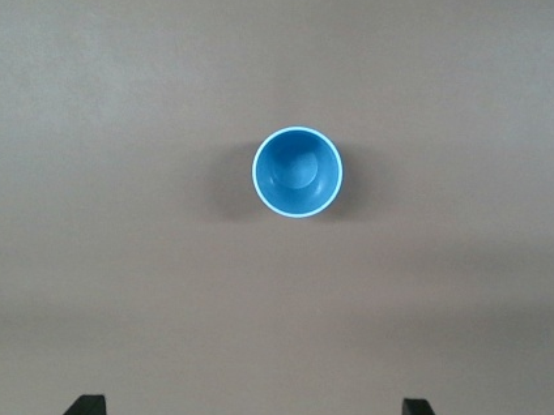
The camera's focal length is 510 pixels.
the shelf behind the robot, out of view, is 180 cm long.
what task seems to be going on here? it looks like a gripper is above a blue cup, maybe about to pick it up, though the photo alone doesn't make that certain.
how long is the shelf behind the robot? the shelf is 180 cm long.
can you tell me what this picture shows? it's a view from above of an open blue cup on a plain greyish surface, with two dark gripper tips at the bottom edge.
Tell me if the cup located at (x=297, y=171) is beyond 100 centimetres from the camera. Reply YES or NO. NO
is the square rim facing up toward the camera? the rim is facing up toward the camera, but it's round, not square.
